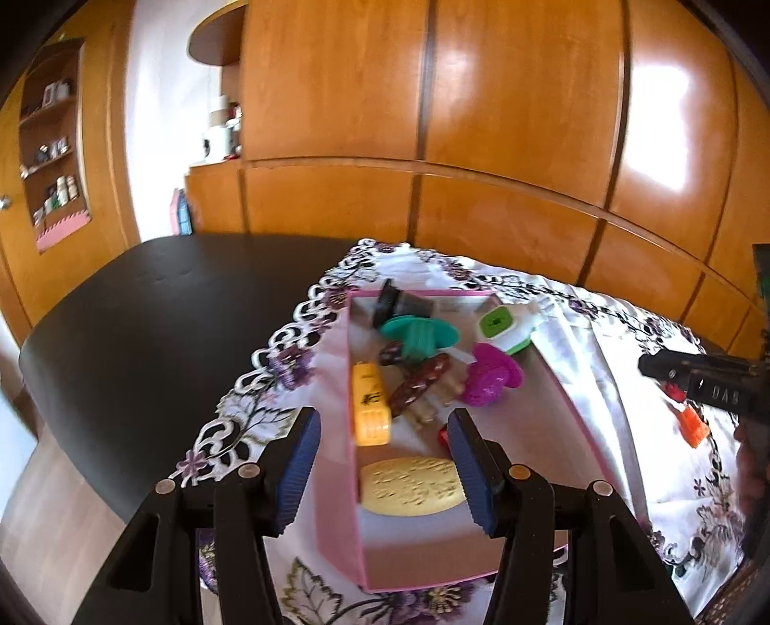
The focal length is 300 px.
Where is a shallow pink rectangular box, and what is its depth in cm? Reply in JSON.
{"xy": [352, 423], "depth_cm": 20.6}
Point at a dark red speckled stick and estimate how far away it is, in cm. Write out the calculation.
Pixel: (417, 392)
Edge pixels: (390, 409), (447, 354)
Size in the image = sqrt((447 - 390)^2 + (409 - 354)^2) = 79 px
True size: about 5.8 cm
Distance from the camera = focal length * true size / size in the image = 300 * 5.8 / 79 = 22.0 cm
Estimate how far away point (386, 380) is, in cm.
25.4
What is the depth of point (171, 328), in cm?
32.7
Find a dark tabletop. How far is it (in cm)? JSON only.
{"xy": [159, 327], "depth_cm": 32.7}
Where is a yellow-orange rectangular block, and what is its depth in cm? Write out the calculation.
Pixel: (369, 402)
Edge pixels: (351, 405), (388, 403)
Size in the image = sqrt((388 - 351)^2 + (405 - 403)^2) = 37 px
True size: about 2.6 cm
Distance from the camera = focal length * true size / size in the image = 300 * 2.6 / 37 = 21.1 cm
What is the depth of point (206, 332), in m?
0.324
